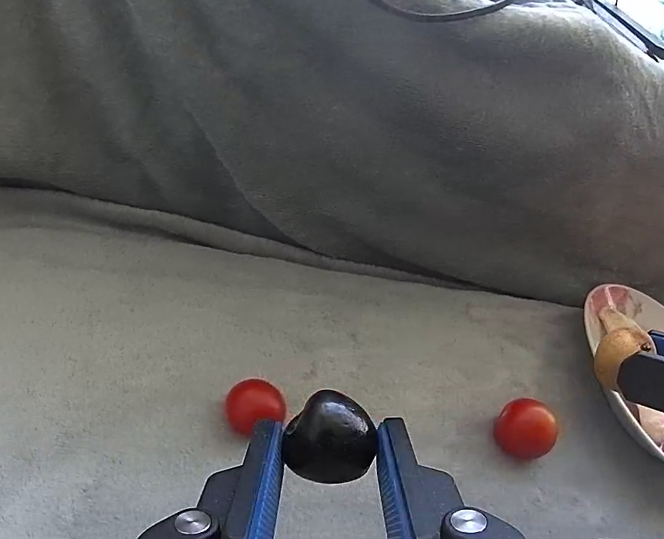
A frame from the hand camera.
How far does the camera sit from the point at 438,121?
8.7in
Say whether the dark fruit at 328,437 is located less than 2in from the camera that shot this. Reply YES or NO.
NO
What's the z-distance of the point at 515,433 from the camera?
8.2in
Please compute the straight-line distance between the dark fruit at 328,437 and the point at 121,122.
7.8in
